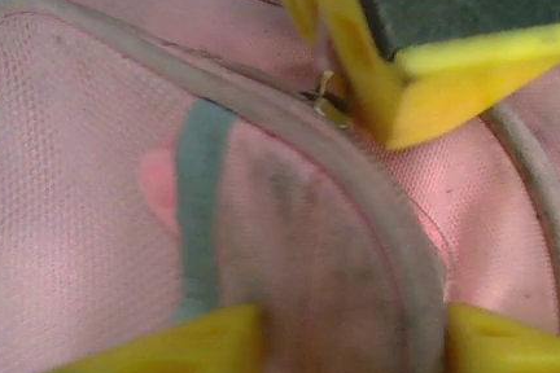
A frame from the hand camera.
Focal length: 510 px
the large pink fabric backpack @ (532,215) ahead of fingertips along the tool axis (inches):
1
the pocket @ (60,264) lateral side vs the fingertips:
left
